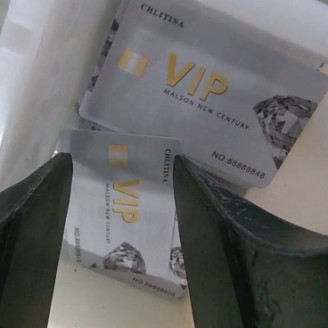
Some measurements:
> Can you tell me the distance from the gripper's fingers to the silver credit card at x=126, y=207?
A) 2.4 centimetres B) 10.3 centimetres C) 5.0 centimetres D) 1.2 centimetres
A) 2.4 centimetres
